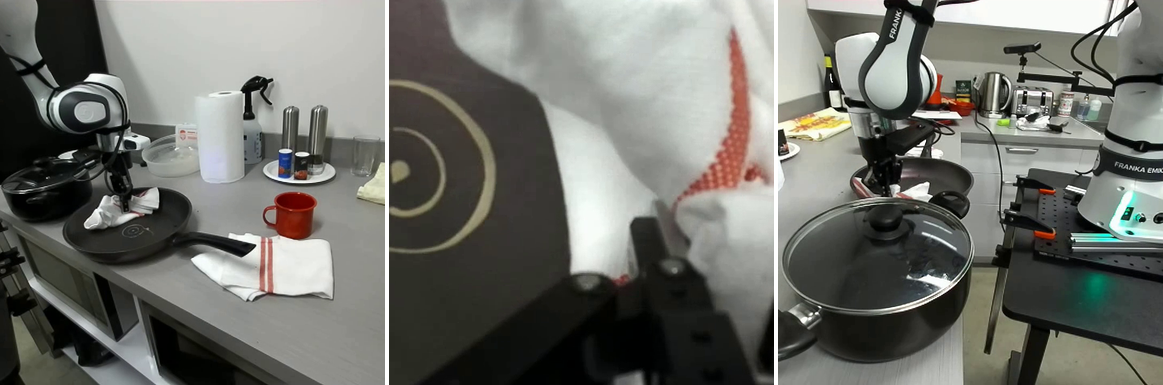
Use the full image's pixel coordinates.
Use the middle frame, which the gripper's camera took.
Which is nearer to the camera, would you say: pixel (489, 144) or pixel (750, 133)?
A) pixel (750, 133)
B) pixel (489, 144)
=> A
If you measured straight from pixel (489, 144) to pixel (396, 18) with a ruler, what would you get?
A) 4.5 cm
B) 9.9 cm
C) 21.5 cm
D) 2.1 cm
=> A
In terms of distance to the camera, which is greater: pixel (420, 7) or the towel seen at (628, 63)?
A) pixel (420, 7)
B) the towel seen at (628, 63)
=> A
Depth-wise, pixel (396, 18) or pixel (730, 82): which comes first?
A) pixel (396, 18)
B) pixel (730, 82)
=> B
